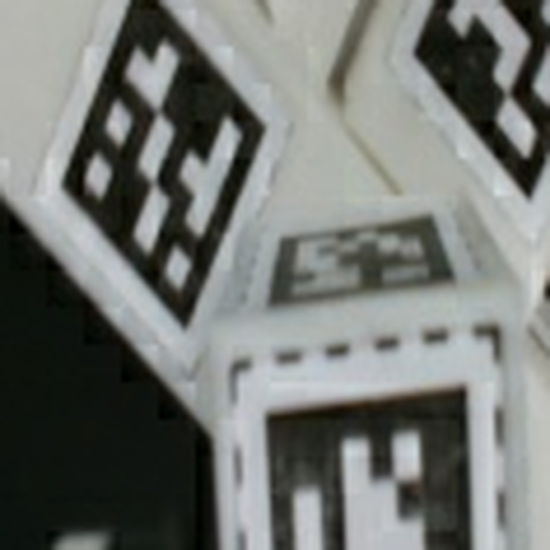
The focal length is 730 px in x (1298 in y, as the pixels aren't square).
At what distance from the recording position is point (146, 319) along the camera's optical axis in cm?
10.1

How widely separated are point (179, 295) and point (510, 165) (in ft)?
0.15

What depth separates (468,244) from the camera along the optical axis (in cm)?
6.9

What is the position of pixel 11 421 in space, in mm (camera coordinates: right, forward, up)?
(-71, 212, -22)

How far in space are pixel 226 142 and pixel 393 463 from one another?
4.3cm

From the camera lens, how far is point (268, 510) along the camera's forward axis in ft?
0.21

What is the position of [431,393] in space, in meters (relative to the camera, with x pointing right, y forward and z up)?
(0.013, 0.060, -0.006)

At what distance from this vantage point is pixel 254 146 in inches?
3.80

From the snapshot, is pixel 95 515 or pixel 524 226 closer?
pixel 524 226

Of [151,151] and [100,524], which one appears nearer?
[151,151]

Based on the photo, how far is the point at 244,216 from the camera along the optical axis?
98 millimetres

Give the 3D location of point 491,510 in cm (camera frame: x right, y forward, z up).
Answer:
(1.8, 6.2, -1.1)

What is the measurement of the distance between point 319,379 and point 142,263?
0.148 ft

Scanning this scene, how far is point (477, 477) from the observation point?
6.1 centimetres

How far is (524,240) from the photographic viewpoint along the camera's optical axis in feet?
0.31

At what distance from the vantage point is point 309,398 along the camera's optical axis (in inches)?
2.40

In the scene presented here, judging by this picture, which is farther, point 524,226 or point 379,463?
point 524,226

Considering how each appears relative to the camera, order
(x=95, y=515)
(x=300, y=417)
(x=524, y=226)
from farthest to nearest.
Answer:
(x=95, y=515)
(x=524, y=226)
(x=300, y=417)

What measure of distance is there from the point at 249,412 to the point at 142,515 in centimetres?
15.9

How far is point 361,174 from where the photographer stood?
96mm

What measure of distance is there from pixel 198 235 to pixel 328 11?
0.081ft

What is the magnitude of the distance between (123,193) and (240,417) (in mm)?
43

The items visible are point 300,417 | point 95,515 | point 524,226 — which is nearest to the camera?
point 300,417
